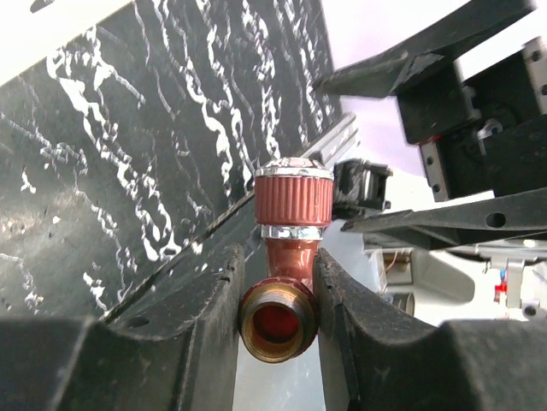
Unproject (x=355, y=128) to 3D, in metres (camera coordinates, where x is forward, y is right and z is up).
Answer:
(0.811, 0.182, 0.168)

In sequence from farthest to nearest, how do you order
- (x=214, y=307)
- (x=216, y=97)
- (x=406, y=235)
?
(x=216, y=97) > (x=406, y=235) > (x=214, y=307)

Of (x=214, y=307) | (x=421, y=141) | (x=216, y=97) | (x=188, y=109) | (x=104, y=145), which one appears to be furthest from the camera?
(x=216, y=97)

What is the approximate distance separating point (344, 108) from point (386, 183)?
0.325 m

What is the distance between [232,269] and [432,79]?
8.00 inches

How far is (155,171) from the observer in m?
0.378

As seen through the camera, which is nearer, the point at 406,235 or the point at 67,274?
the point at 406,235

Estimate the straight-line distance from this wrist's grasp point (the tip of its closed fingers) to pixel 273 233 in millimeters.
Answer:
16

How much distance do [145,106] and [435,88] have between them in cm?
26.5

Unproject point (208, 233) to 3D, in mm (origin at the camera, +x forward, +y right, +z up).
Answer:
(446, -77, -33)

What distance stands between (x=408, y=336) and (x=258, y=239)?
0.498 metres

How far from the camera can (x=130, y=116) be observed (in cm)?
35.3

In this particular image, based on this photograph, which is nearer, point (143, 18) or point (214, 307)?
point (214, 307)

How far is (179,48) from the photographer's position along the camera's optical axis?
40.2 cm

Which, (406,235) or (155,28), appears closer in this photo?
(406,235)

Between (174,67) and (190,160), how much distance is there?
10.0 centimetres

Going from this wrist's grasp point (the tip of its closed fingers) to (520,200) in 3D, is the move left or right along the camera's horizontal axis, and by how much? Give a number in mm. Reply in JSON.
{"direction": "right", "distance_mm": 123}

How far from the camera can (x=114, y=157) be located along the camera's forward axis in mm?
340

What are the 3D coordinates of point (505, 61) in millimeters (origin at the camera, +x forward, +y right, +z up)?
(218, 140, 87)

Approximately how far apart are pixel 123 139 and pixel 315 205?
0.822 ft

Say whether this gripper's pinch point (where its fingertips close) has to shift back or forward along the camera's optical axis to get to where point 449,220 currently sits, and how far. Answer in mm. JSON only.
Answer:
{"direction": "forward", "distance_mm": 46}

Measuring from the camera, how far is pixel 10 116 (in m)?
0.271

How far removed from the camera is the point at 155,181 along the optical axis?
37.8 cm

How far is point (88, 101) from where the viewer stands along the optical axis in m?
0.319

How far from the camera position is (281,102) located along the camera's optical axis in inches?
22.54

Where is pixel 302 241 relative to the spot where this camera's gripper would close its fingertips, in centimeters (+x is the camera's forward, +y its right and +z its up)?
(1.4, 1.1, 0.3)

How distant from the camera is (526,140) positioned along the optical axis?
0.644 feet
